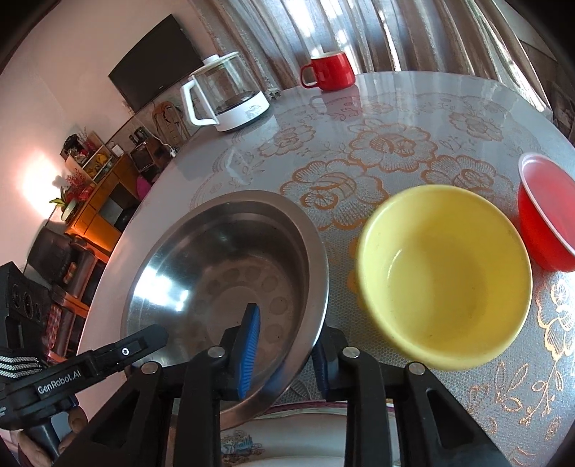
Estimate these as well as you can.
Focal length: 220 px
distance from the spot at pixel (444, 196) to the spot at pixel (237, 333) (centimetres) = 15.1
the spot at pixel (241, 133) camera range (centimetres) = 41.4
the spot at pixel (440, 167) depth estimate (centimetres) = 18.6
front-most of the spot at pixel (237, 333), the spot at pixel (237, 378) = spot at pixel (237, 378)
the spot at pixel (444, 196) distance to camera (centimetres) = 12.1
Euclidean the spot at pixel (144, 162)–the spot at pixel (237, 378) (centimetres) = 268.0
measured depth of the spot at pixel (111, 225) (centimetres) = 198.5
